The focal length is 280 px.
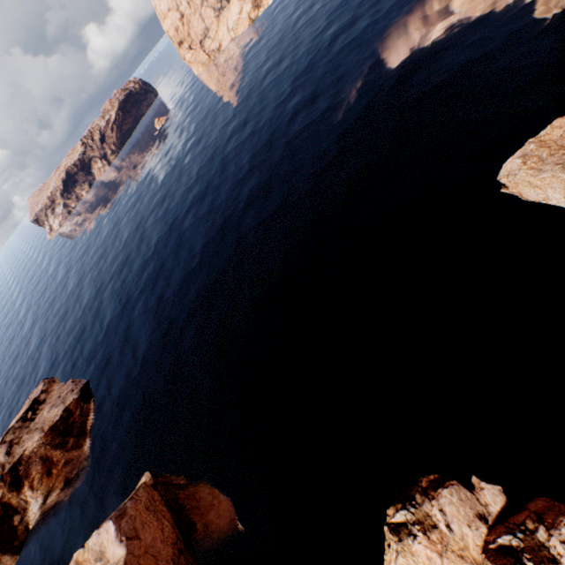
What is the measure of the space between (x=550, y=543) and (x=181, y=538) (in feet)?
89.1

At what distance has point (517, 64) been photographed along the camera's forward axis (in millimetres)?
28797

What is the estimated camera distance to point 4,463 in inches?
1716

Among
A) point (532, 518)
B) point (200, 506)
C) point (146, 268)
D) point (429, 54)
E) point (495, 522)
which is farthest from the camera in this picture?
point (146, 268)

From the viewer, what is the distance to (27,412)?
176 ft

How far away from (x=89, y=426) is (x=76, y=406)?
18.5 ft

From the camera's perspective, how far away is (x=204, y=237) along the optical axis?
51688 mm

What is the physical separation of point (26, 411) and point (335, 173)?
7045cm

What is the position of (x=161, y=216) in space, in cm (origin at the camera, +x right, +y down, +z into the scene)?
(-2984, -1617, 6944)

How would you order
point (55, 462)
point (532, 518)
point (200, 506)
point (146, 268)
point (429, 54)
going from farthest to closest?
1. point (146, 268)
2. point (55, 462)
3. point (429, 54)
4. point (200, 506)
5. point (532, 518)

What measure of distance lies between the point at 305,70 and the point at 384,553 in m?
73.3

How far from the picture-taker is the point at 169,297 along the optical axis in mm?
49375

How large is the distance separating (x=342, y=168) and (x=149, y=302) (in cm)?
4095

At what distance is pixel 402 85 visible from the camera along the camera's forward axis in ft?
125

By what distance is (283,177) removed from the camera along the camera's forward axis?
4512cm

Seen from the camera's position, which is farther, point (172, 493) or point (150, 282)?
point (150, 282)

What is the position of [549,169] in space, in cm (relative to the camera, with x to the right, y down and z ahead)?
(1994, -840, 2109)

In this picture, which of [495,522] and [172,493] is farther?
[172,493]

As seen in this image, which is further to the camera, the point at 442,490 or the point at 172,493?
the point at 172,493

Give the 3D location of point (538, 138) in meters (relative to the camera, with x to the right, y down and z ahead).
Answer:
(20.78, -11.70, 22.89)

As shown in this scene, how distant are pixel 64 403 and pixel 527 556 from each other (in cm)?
6153

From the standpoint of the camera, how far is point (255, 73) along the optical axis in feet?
249

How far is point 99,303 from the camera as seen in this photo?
67938 millimetres
